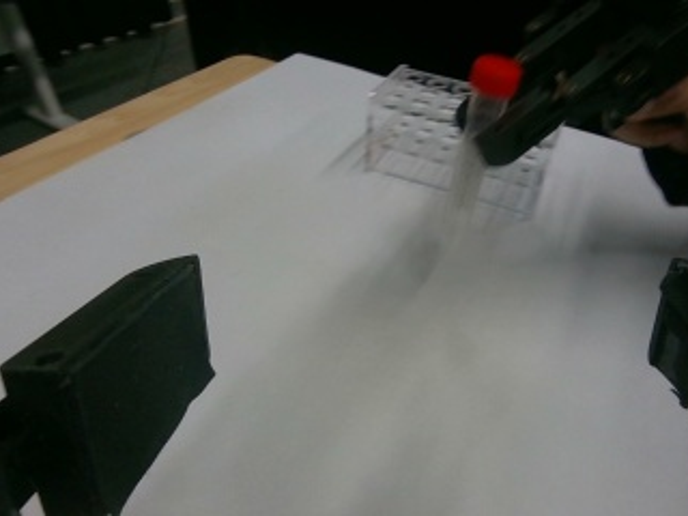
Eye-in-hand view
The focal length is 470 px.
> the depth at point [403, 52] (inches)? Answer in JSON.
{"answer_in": 41.1}
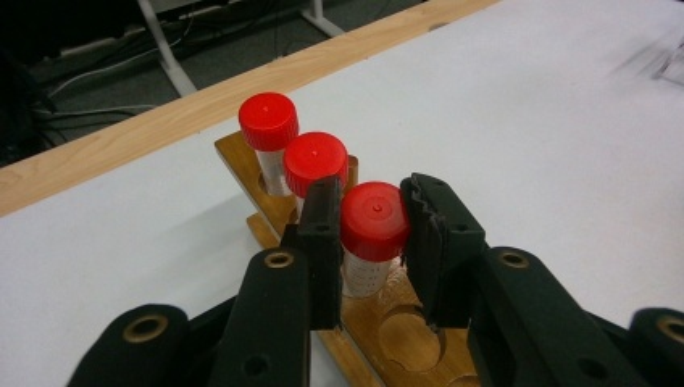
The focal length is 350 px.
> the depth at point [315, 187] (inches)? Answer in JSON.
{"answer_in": 3.5}
